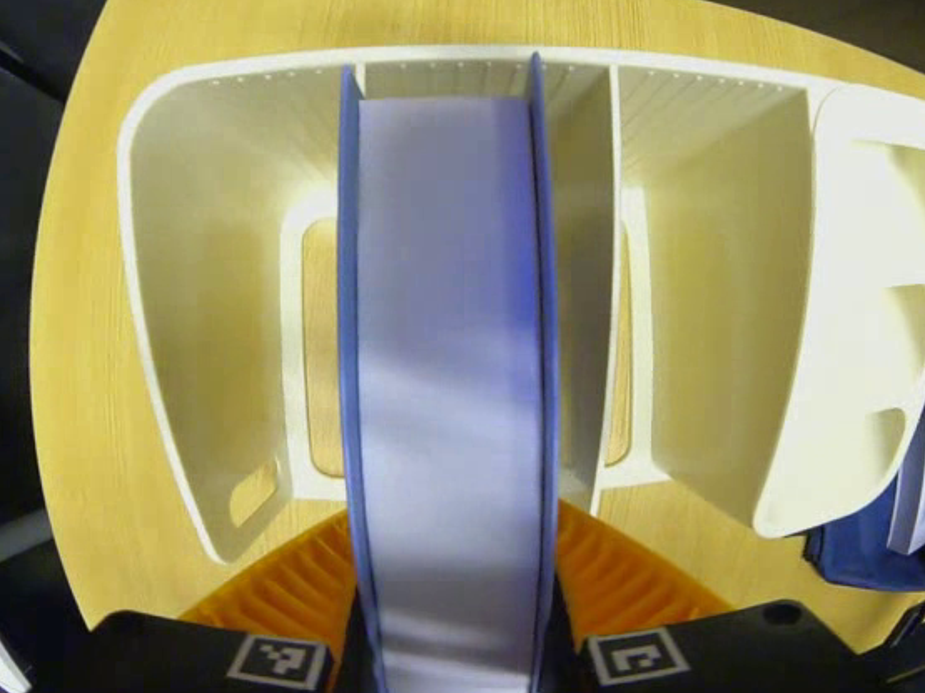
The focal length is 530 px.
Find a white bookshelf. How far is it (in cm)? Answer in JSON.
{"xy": [732, 308], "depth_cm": 21.8}
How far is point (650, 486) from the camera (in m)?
0.30
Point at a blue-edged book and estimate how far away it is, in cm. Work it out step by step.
Pixel: (448, 374)
Edge pixels: (340, 410), (556, 404)
Size in pixels = sqrt((556 - 340)^2 + (410 - 404)^2) = 216 px
Physical size: about 4.3 cm
Distance from the camera = focal length * physical size / size in pixels = 530 * 4.3 / 216 = 10.6 cm
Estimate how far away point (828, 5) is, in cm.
28.8
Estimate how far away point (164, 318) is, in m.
0.17
